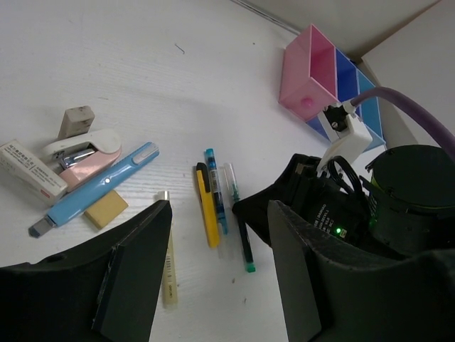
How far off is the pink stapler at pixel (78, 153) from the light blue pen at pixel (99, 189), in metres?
0.037 metres
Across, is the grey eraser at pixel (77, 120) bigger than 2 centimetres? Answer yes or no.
yes
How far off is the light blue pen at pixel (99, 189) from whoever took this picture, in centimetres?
26.1 centimetres
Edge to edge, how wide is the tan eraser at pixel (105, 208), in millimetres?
22 millimetres
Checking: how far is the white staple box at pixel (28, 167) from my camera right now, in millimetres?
216 millimetres
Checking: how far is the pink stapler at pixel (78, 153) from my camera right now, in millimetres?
250 millimetres
